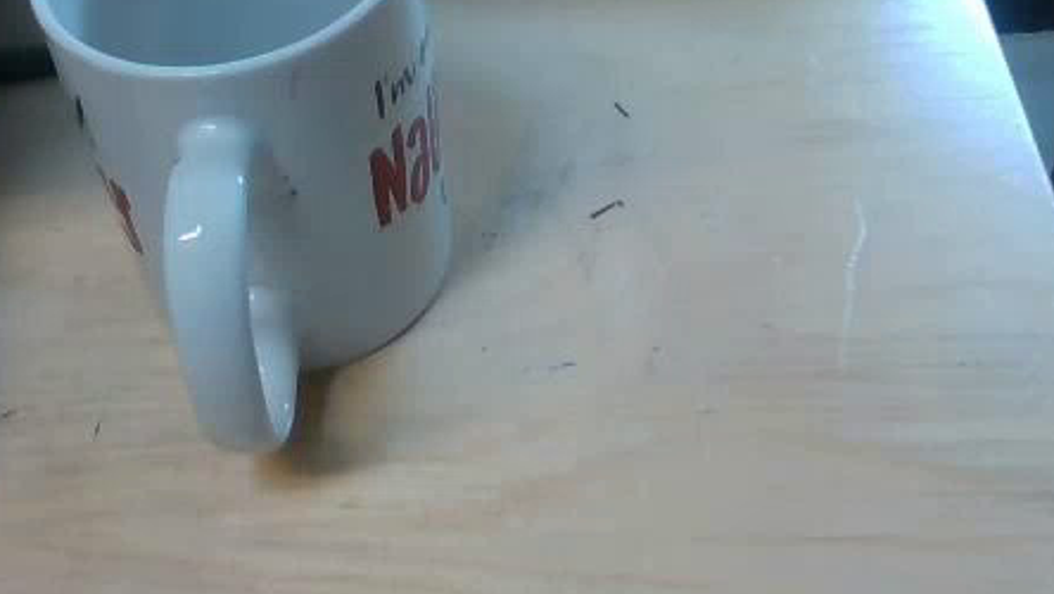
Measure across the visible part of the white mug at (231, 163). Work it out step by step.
True size ≈ 7.5 cm
Edges: (104, 179), (438, 138)
Apparent size = √((438 − 104)² + (179 − 138)²) = 337 px
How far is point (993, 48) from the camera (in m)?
0.388
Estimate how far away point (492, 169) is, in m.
0.387
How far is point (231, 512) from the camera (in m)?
0.336
